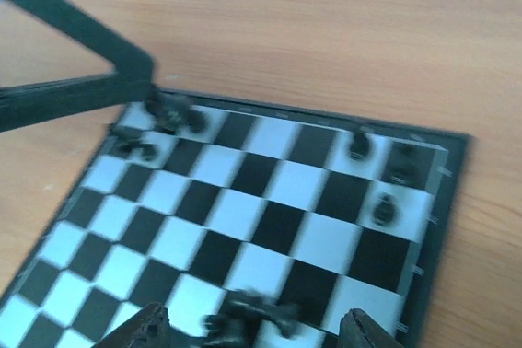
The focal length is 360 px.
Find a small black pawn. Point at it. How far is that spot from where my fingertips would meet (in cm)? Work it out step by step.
Where the fingertips would meet: at (258, 321), depth: about 9.6 cm
Small black pawn: at (385, 212), depth: about 21.0 cm
Ahead = object depth - fingertip depth = 21.0 - 9.6 = 11.4 cm
Right of the fingertips: about 7.6 cm
Down from the fingertips: about -2.5 cm
Straight-line distance = sqrt(ahead^2 + right^2 + down^2) = sqrt(11.4^2 + 7.6^2 + (-2.5)^2) = 13.9 cm
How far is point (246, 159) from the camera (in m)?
0.26
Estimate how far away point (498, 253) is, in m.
0.20
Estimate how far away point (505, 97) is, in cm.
23.9
